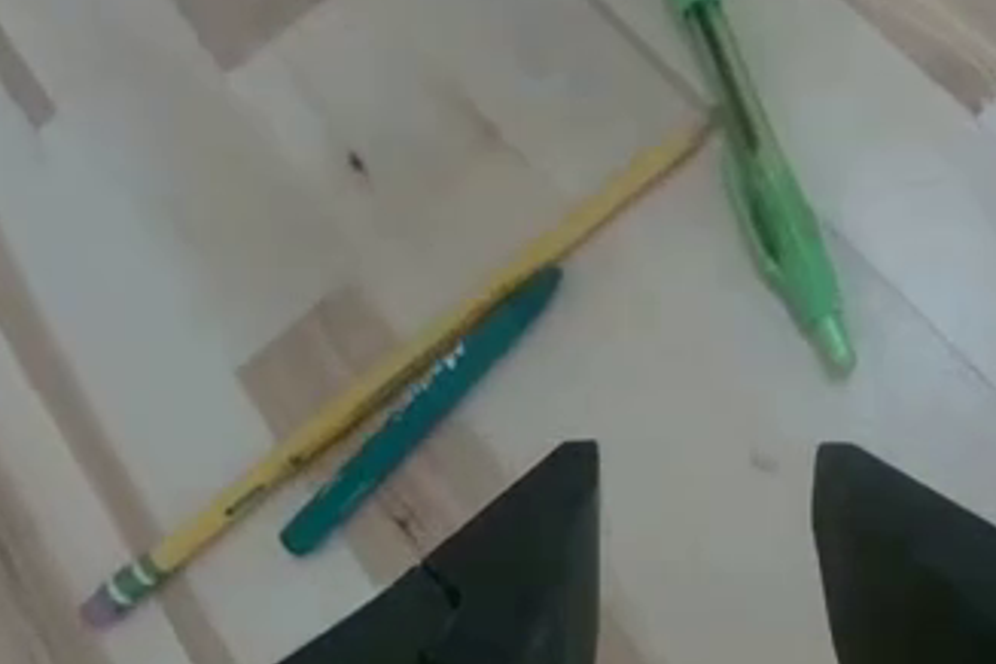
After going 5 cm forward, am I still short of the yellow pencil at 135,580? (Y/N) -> Y.
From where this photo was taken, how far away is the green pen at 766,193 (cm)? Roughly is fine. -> Depth: 24 cm.
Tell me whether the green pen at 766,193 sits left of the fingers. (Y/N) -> N.
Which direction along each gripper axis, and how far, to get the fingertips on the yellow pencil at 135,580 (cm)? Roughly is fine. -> It's 12 cm left, 9 cm down and 10 cm forward in the gripper's frame.
